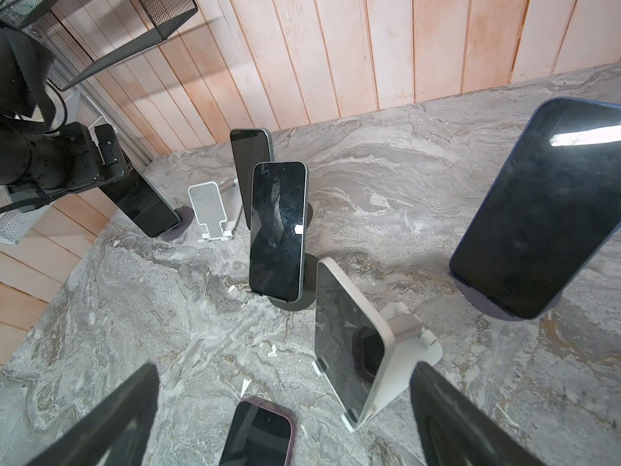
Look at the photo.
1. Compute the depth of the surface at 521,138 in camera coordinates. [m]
About 0.211 metres.
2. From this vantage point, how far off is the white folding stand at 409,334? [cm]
About 25.4 centimetres.
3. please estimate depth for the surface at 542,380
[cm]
About 24.1 centimetres.
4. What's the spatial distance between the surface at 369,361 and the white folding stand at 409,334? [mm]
About 97 millimetres.
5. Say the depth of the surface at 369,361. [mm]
About 173 millimetres.
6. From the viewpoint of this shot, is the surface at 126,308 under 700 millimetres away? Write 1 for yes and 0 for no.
1
